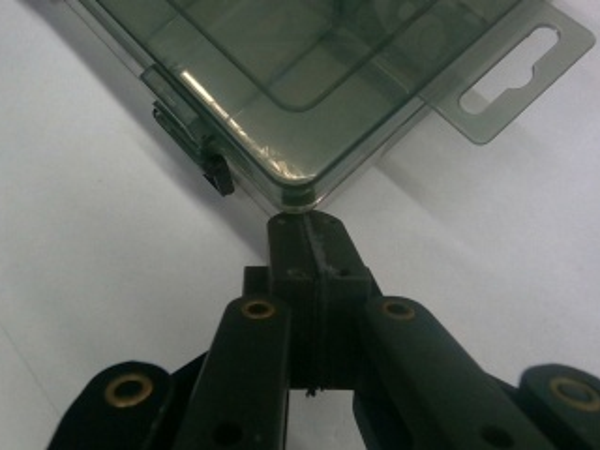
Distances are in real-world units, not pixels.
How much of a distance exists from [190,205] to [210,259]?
20 mm

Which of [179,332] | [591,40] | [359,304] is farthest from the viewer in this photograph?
[179,332]

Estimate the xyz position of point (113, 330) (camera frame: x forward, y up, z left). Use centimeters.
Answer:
(12.8, -3.5, 6.1)

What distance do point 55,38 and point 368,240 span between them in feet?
0.481

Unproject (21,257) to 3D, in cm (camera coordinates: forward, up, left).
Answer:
(13.4, -1.2, 9.8)

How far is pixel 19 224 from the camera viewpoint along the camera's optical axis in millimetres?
137

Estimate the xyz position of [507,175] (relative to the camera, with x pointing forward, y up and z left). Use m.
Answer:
(0.136, 0.016, -0.066)

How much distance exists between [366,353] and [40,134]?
0.143 metres

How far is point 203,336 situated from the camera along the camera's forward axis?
126mm

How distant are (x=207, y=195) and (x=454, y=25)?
0.283 ft

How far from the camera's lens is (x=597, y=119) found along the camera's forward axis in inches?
5.51

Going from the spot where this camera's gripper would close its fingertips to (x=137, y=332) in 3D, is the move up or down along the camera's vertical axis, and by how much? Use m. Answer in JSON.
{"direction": "down", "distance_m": 0.026}

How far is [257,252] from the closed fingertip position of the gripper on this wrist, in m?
0.023

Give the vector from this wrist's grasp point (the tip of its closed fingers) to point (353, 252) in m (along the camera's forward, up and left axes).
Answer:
(-0.024, 0.003, -0.013)

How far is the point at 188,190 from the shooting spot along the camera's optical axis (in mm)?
138

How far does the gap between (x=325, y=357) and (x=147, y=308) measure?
0.241 ft

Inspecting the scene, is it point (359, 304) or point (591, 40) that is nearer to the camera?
point (359, 304)

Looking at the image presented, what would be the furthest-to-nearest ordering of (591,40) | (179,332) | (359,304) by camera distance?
(179,332), (591,40), (359,304)

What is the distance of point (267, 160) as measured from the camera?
0.290ft

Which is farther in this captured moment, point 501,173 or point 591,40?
point 501,173

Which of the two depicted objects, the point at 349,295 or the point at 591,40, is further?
the point at 591,40

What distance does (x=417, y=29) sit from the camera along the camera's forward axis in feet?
0.315

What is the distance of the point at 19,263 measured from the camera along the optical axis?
0.134m

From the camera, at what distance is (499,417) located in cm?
5.2

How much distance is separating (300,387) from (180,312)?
0.061 m

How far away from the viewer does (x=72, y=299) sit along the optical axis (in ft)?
0.427

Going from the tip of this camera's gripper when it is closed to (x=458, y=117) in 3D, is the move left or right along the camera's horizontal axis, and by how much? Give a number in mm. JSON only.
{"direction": "right", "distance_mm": 40}
